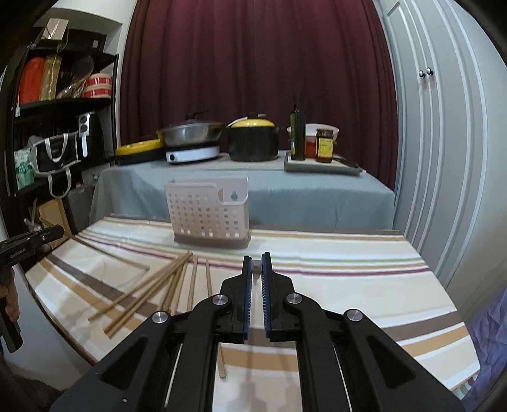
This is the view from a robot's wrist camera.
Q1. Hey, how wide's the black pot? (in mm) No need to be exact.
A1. 204

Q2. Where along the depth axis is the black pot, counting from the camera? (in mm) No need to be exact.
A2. 711

